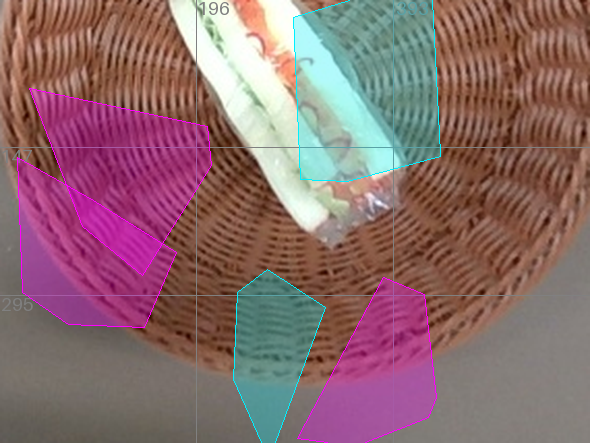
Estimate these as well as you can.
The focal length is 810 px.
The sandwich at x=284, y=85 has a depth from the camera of 13.0 inches.
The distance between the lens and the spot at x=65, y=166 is 15.7 inches.
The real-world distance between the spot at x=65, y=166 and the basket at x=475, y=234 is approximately 8.5 inches.
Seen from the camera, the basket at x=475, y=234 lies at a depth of 17.0 inches.
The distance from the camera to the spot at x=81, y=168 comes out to 16.1 inches.
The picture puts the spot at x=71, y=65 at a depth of 15.6 inches.
